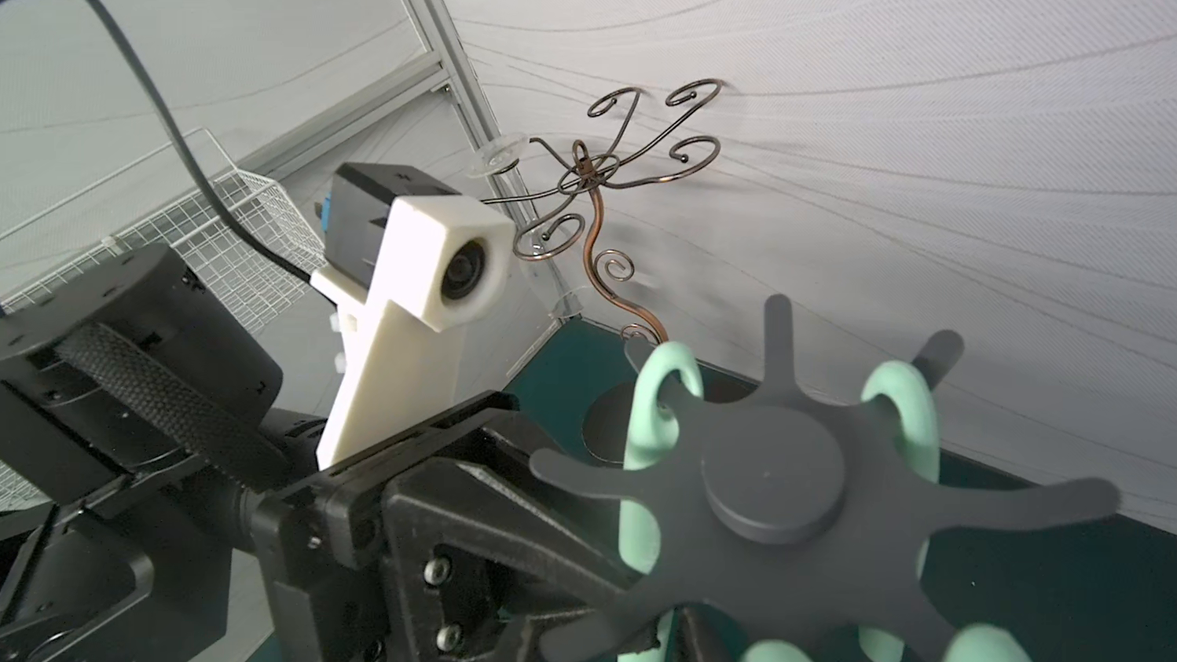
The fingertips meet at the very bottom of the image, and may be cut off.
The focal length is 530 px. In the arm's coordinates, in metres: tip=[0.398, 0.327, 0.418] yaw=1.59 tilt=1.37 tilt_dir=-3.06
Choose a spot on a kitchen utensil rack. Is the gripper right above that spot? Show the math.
Kitchen utensil rack: pixel (773, 484)
Spot straight below the gripper: below the picture
Error right in the picture ≈ 0.037 m
Error up in the picture ≈ 0.027 m
Picture right, in the arm's axes = (cos(yaw), sin(yaw)) = (cos(1.59), sin(1.59)) = (-0.019, 1.000)
Picture up, in the arm's axes = (-sin(yaw), cos(yaw)) = (-1.000, -0.019)
Move = error right × picture right + error up × picture up = 0.037 × (-0.019, 1.000) + 0.027 × (-1.000, -0.019) = (-0.028, 0.036) m
Goal = tip + move = (0.398, 0.327) + (-0.028, 0.036) = (0.370, 0.363) m
Distance to move = √((-0.028)² + 0.036²) = 0.046 m
Lined up (within 0.02 m)? 0.046 ≥ 0.02, so no
